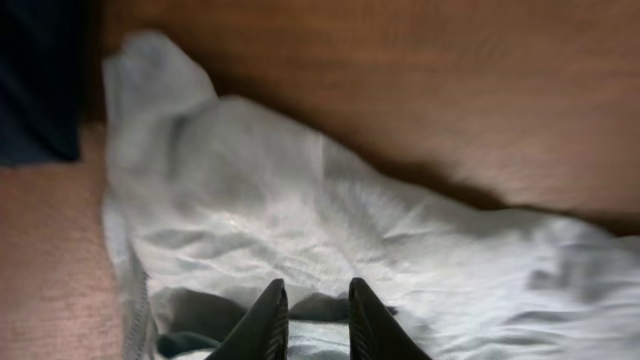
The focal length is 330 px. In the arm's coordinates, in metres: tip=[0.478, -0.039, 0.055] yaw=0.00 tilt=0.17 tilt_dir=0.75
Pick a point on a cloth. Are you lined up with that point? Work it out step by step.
Cloth: at (247, 204)
Going straight down, the gripper lands at: (307, 236)
Gap right in the image: about -0.022 m
Gap up in the image: about 0.016 m
Image right, in the arm's axes = (cos(yaw), sin(yaw)) = (cos(0.00), sin(0.00)) = (1.000, 0.000)
Image up, in the arm's axes = (-sin(yaw), cos(yaw)) = (0.000, 1.000)
Move = gap right * image right + gap up * image up = -0.022 * (1.000, 0.000) + 0.016 * (0.000, 1.000) = (-0.022, 0.016) m
Goal = tip + move = (0.478, -0.039) + (-0.022, 0.016) = (0.456, -0.023) m
Distance to move = sqrt((-0.022)^2 + 0.016^2) = 0.027 m
Lined up (within 0.02 m)? 0.027 >= 0.02, so no
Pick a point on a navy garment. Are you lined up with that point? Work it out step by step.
Navy garment: at (41, 23)
Going straight down, the gripper lands at: (307, 236)
Gap right in the image: about -0.078 m
Gap up in the image: about 0.075 m
Image right, in the arm's axes = (cos(yaw), sin(yaw)) = (cos(0.00), sin(0.00)) = (1.000, 0.000)
Image up, in the arm's axes = (-sin(yaw), cos(yaw)) = (0.000, 1.000)
Move = gap right * image right + gap up * image up = -0.078 * (1.000, 0.000) + 0.075 * (0.000, 1.000) = (-0.078, 0.075) m
Goal = tip + move = (0.478, -0.039) + (-0.078, 0.075) = (0.400, 0.036) m
Distance to move = sqrt((-0.078)^2 + 0.075^2) = 0.108 m
Lined up (within 0.02 m)? 0.108 >= 0.02, so no
